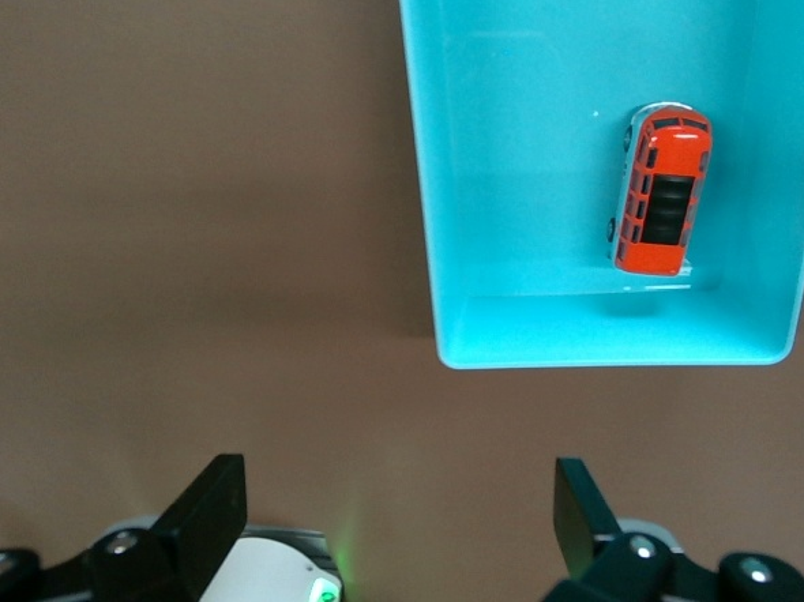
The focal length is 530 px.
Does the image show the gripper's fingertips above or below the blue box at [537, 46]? below
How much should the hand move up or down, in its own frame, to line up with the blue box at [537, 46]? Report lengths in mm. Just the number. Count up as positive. +201
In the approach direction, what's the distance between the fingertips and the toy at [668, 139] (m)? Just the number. 0.205
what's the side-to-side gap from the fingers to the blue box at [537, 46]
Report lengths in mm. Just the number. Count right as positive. +85
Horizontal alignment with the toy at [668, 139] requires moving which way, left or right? right
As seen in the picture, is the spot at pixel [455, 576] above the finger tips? no
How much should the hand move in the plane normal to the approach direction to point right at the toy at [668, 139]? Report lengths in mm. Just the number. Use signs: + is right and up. (+167, +130)
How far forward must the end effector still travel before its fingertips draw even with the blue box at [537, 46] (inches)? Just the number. 9.6
